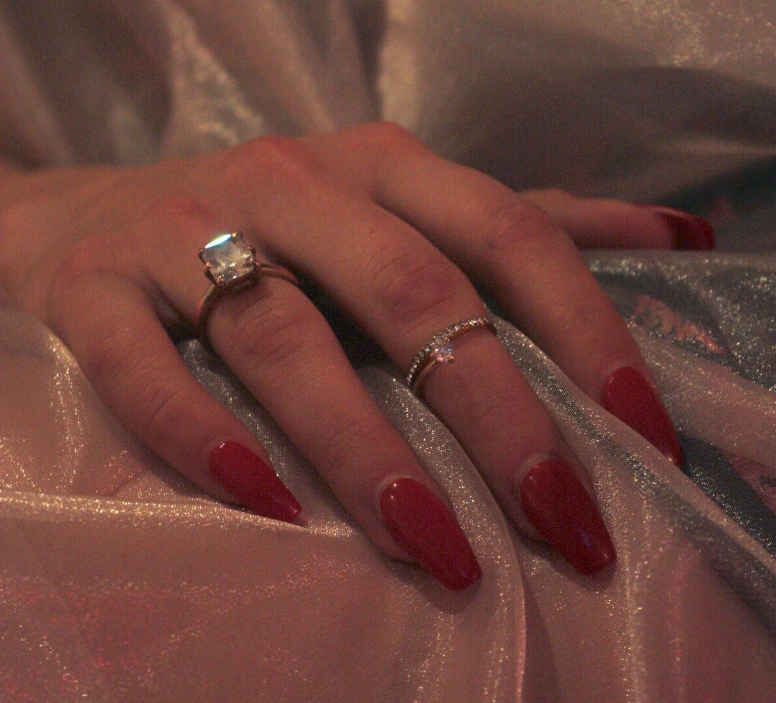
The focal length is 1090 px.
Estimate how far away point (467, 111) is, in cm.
23.9
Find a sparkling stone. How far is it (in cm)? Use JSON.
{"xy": [228, 258], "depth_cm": 18.4}
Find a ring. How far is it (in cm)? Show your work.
Pixel: (229, 275)
Endpoints: (194, 330), (253, 248)
Apparent span = √((253 − 194)² + (330 − 248)²) = 101 px
Physical span ≈ 1.7 cm
Depth = focal length × physical span / apparent span = 1090 × 1.7 / 101 = 18.3 cm
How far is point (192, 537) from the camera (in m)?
0.16
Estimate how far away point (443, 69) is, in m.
0.24
